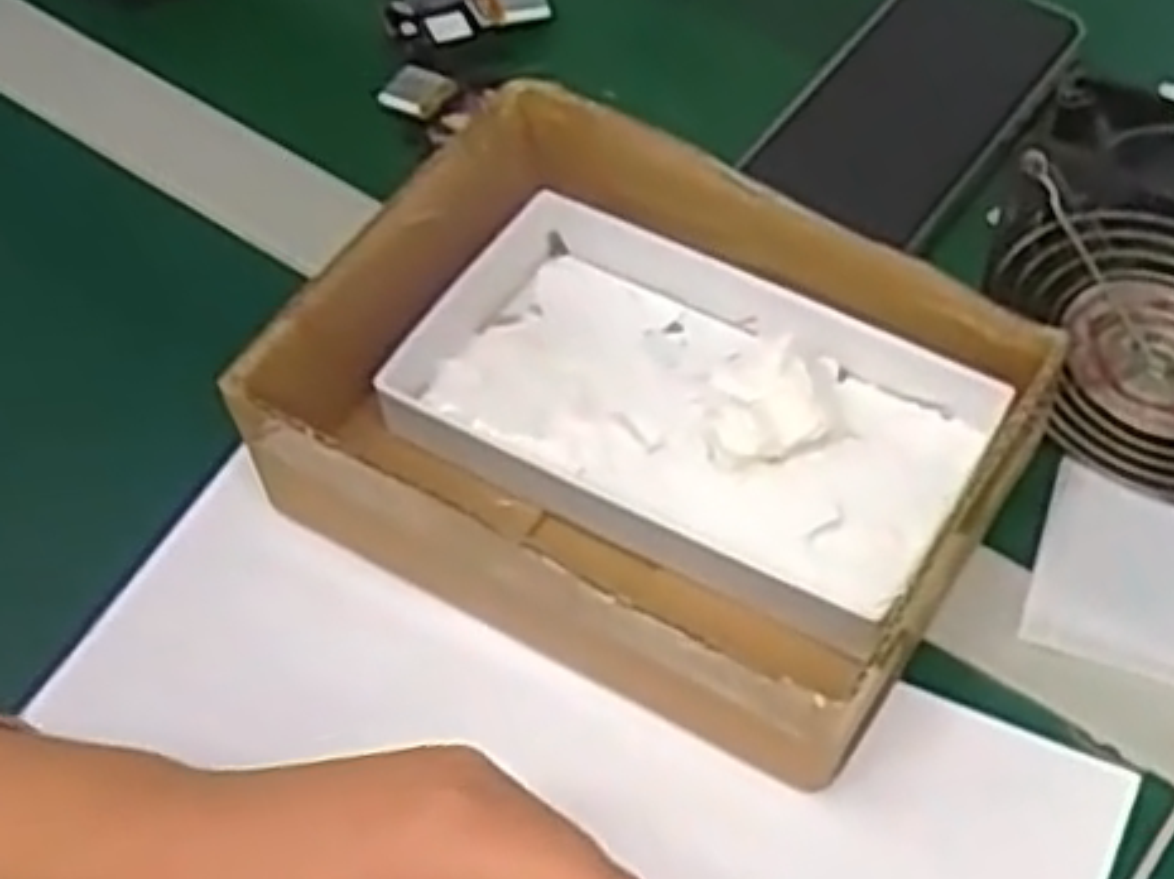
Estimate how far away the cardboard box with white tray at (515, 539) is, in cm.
46.9
